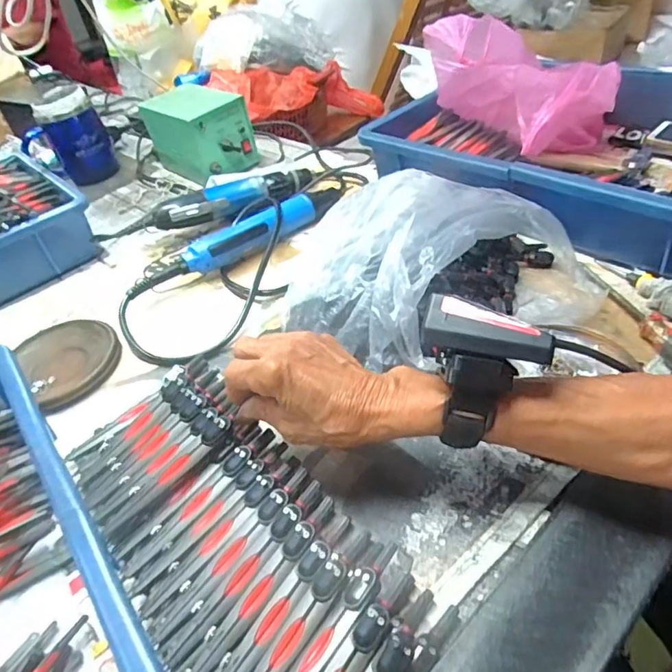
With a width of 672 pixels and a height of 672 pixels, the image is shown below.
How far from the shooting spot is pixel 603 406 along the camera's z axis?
277 mm

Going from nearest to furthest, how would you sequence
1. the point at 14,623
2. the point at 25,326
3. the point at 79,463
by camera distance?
the point at 14,623 → the point at 79,463 → the point at 25,326

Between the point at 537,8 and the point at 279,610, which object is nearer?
the point at 279,610

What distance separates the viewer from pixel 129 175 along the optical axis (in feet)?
2.766

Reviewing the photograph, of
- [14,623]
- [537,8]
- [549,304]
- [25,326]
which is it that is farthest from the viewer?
[537,8]

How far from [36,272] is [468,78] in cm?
53.0

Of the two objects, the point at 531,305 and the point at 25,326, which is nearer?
the point at 531,305

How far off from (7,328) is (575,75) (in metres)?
0.650

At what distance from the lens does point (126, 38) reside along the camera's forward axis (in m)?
1.095

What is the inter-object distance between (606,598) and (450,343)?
0.153 m

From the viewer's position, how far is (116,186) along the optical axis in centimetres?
83.9

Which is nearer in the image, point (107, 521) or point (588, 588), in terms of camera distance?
point (588, 588)

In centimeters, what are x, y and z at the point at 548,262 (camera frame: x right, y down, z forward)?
(19.9, -6.8, 50.1)

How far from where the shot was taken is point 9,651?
0.314 m

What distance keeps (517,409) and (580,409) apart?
0.104 ft

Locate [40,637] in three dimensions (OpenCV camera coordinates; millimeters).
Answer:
(-172, 175, 311)

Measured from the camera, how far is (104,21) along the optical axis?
1.087 metres

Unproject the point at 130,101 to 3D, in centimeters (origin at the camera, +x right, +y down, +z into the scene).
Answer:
(-44.5, -50.8, 115.9)

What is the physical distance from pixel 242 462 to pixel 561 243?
0.341m

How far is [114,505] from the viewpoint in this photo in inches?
14.11

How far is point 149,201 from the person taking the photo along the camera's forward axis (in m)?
0.771

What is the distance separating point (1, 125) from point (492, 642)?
1.203 m

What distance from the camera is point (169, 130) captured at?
762 millimetres
